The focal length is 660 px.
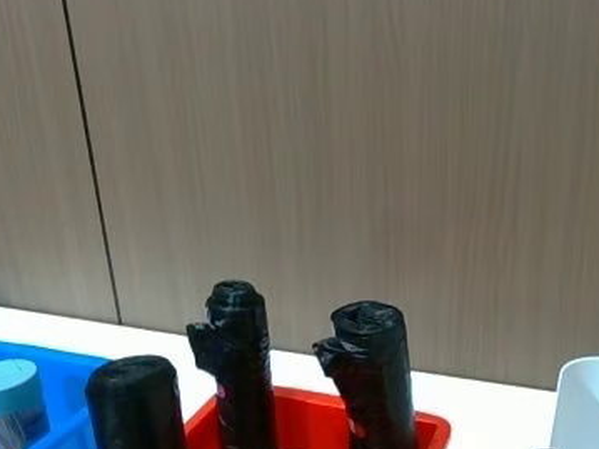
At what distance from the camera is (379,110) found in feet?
1.921

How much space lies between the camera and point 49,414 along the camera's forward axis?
1.874 feet

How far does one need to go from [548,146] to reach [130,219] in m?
0.440

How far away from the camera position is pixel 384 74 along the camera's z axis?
22.61 inches

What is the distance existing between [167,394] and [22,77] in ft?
1.664

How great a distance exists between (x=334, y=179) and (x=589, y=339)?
0.910 feet

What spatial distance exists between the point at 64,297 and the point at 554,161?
57.9cm

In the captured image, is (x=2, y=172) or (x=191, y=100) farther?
(x=2, y=172)

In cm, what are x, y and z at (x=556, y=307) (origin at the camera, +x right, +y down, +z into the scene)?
(23.2, 7.5, 56.9)

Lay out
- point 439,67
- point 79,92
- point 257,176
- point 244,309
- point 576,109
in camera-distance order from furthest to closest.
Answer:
point 79,92
point 257,176
point 439,67
point 576,109
point 244,309

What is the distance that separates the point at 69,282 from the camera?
2.621 feet

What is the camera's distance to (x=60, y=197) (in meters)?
0.762

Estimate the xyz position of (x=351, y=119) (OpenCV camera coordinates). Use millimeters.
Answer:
(48, -94, 599)

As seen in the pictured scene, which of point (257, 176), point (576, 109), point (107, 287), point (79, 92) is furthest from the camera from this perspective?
point (107, 287)

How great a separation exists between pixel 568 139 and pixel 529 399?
240mm

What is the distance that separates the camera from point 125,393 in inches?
13.01

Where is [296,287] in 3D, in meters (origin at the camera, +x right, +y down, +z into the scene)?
(-0.002, 0.065, 0.675)

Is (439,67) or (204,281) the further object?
(204,281)

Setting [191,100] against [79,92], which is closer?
[191,100]

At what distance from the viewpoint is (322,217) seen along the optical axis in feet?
2.096

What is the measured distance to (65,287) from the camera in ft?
2.635

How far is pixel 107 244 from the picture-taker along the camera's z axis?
0.759 m

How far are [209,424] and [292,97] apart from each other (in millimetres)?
303
